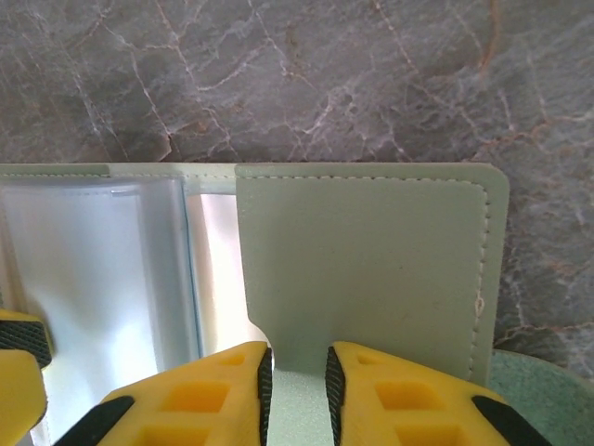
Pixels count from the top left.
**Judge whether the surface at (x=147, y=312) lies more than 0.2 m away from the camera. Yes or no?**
no

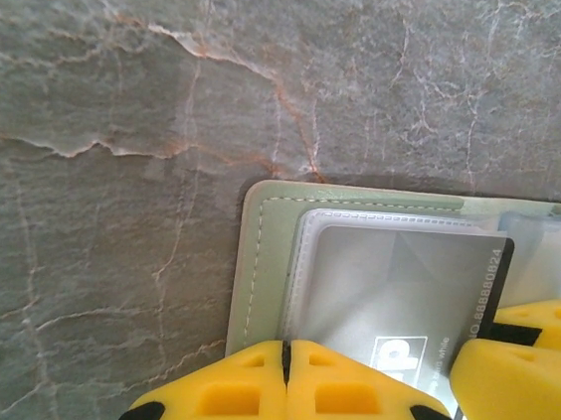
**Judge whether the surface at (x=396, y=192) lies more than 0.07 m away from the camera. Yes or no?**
yes

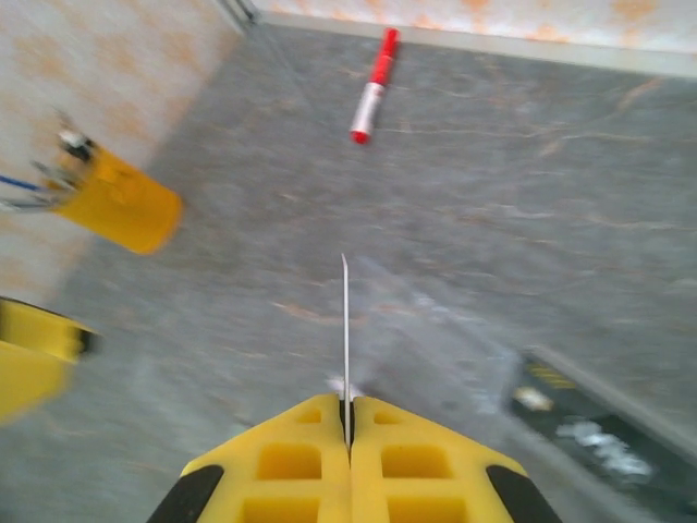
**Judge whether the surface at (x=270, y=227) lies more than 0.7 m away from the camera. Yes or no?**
no

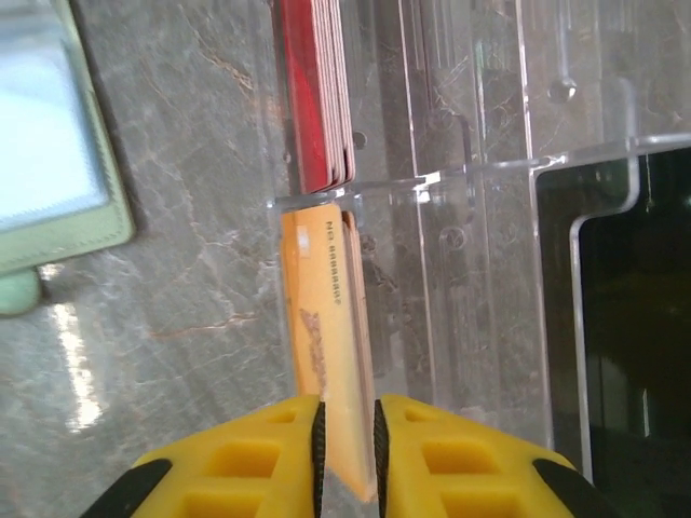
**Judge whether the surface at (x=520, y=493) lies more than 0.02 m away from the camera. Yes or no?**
yes

